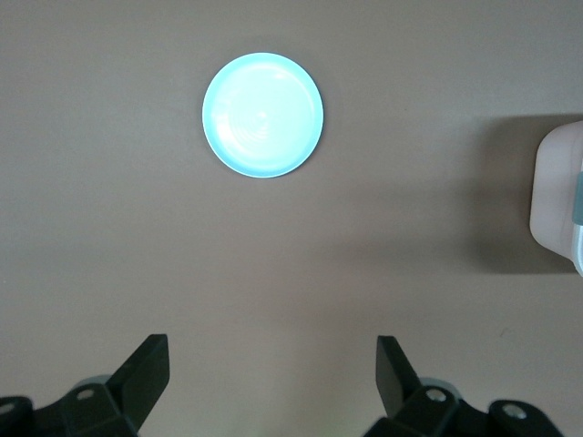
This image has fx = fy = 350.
* **the blue plate at 261,106 est. width:** 18.6 cm.
* **the blue plate at 261,106 depth value:** 55.0 cm.
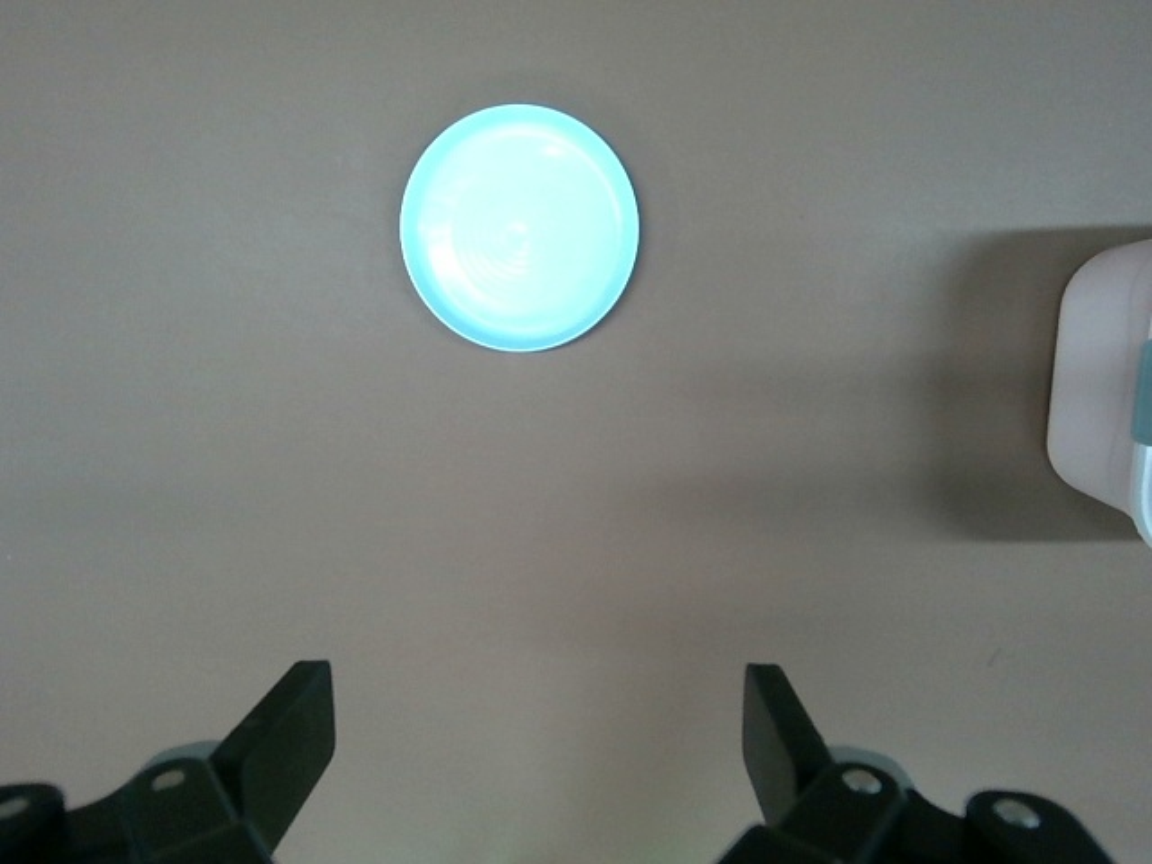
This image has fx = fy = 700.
* **the blue plate at 517,211 depth value:** 55.0 cm.
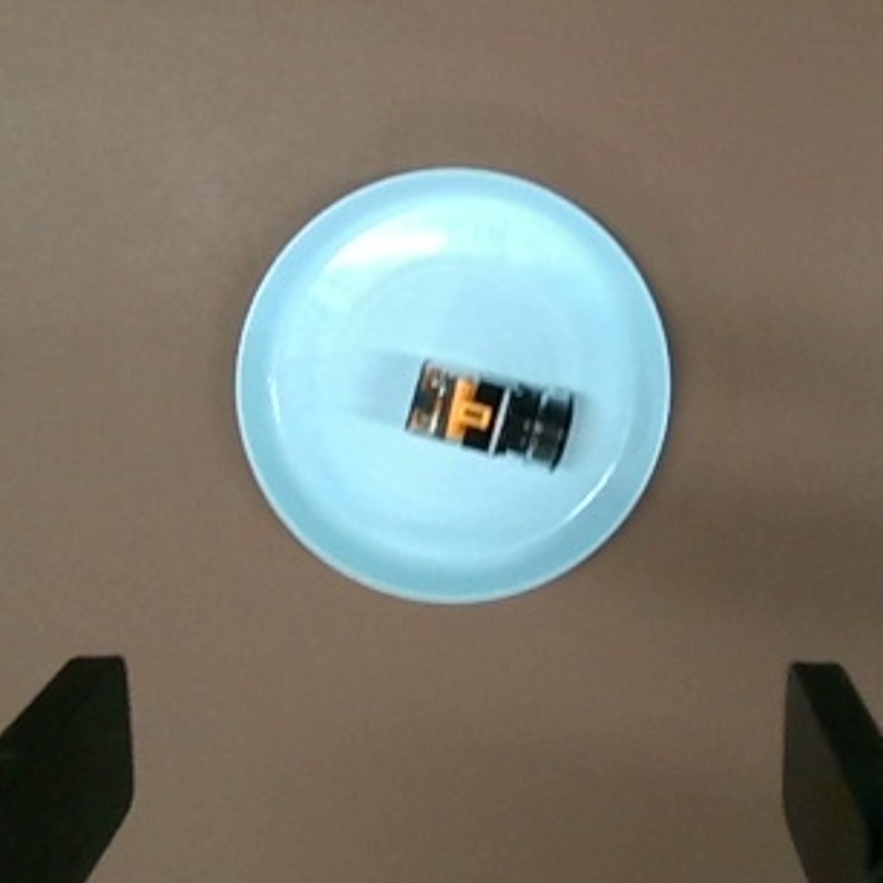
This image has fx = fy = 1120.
* **the blue plate at 476,274 depth value:** 49.0 cm.
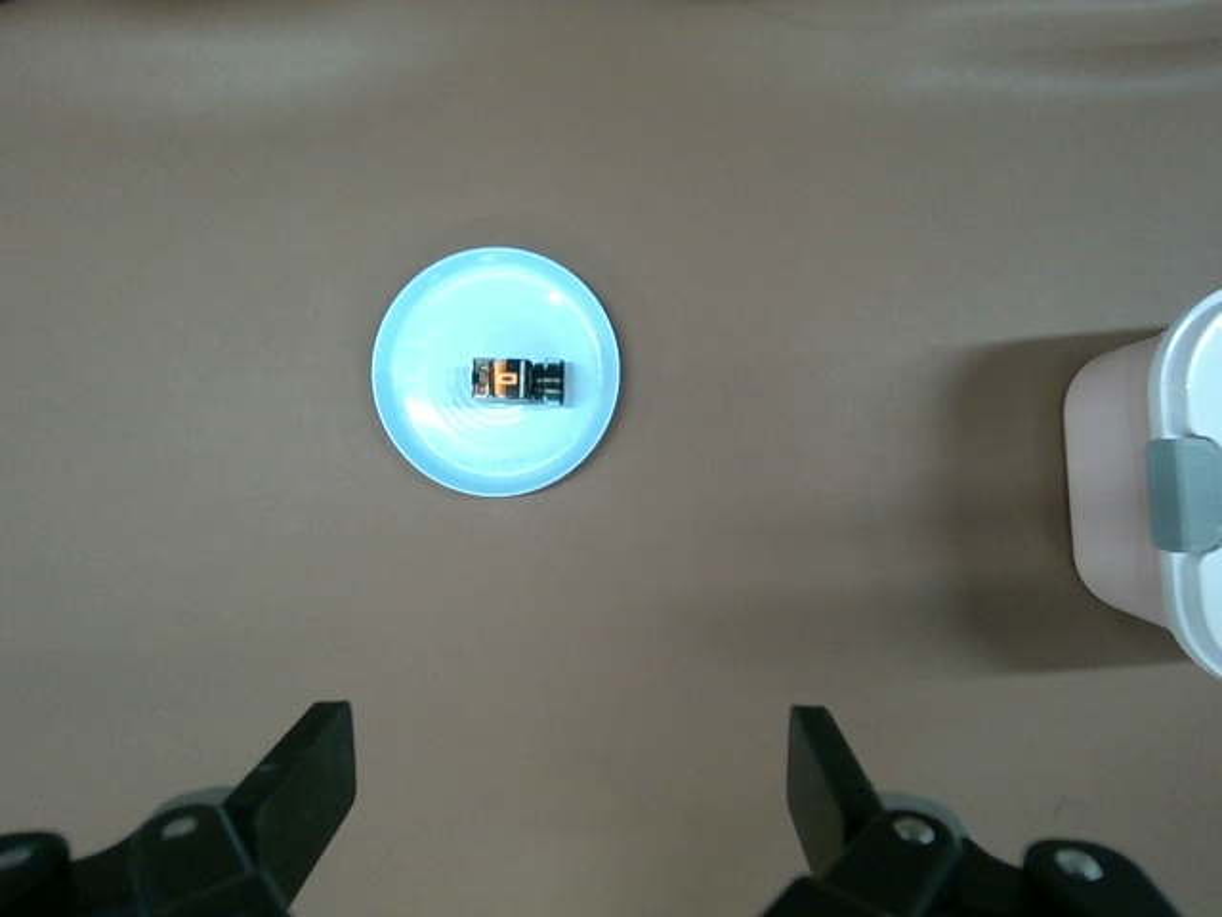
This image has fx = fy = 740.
* **the blue plate at 485,300 depth value:** 56.3 cm.
